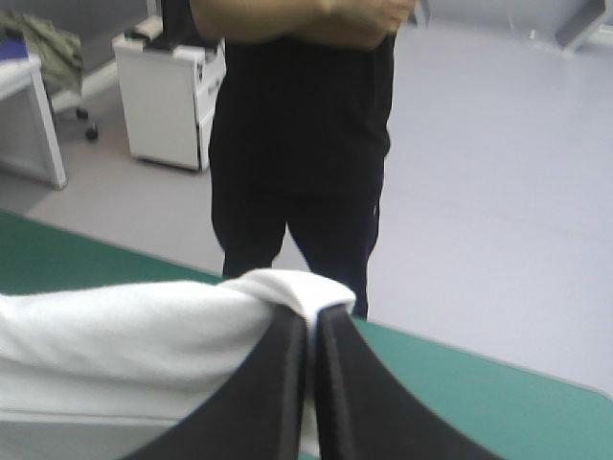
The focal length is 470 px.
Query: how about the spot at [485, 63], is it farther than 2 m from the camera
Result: yes
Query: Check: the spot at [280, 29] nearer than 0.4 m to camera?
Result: no
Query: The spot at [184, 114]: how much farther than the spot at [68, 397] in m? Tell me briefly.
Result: Close to 2.17 m.
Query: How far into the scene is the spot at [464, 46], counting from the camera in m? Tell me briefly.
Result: It's roughly 4.06 m from the lens.
